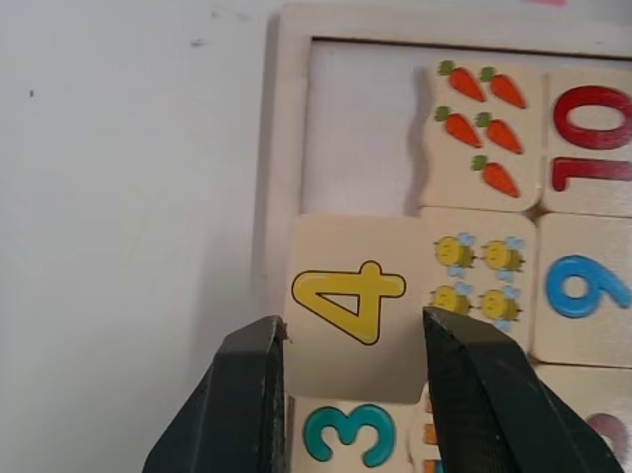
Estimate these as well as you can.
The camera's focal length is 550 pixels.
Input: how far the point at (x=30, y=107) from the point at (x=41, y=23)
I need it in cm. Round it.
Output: 2 centimeters.
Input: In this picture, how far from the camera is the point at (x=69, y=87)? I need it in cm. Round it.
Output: 14 centimeters.
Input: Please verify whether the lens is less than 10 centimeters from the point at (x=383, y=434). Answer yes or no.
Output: No.
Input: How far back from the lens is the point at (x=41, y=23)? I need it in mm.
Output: 139 millimeters.
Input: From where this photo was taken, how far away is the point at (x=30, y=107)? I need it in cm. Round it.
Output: 14 centimeters.
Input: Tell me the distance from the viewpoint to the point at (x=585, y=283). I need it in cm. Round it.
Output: 13 centimeters.
